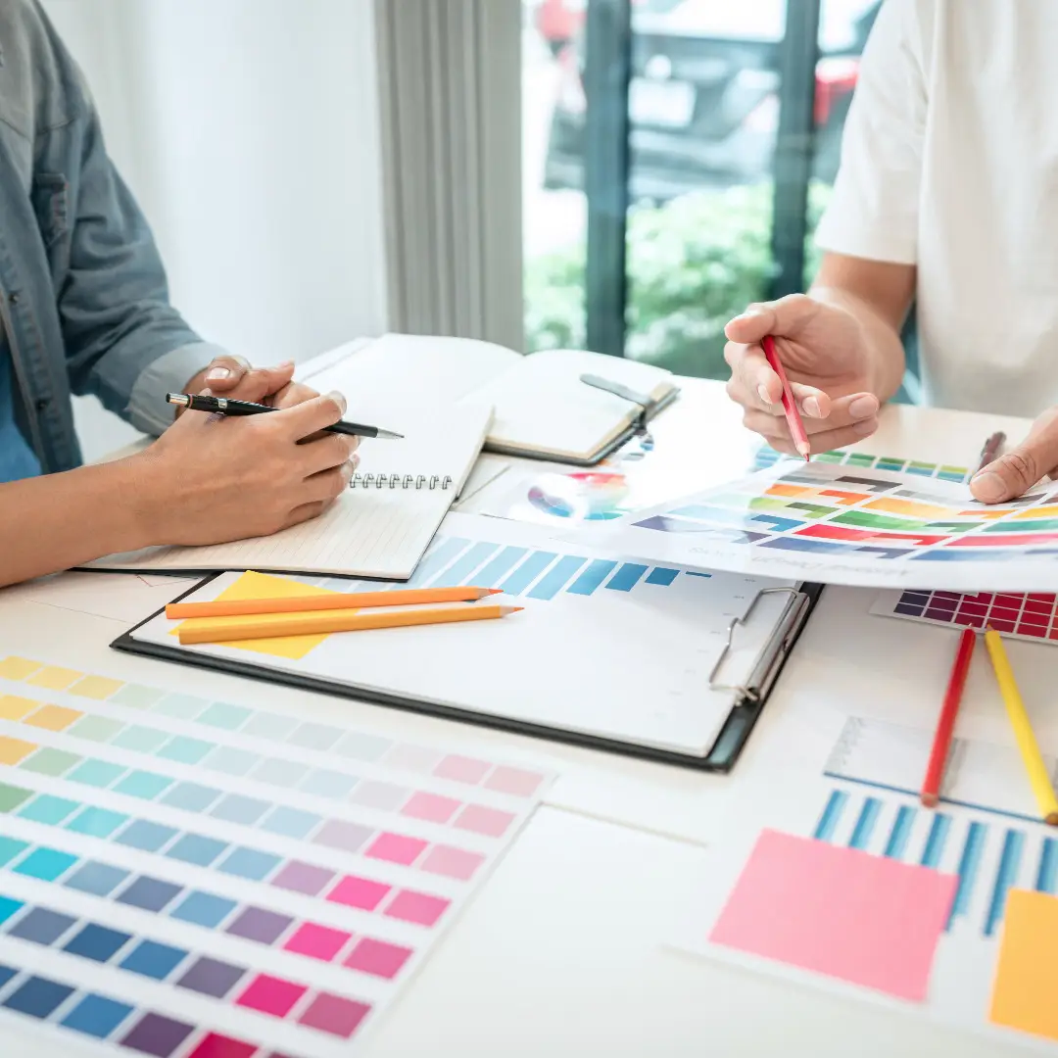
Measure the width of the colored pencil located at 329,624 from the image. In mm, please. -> I'd estimate 8 mm.
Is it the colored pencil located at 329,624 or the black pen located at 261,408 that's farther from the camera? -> The black pen is deeper.
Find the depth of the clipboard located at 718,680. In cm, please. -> Depth: 80.0 cm.
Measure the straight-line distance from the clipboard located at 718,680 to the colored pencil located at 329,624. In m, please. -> My estimate is 0.188 m.
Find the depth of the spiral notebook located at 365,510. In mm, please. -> Around 986 mm.
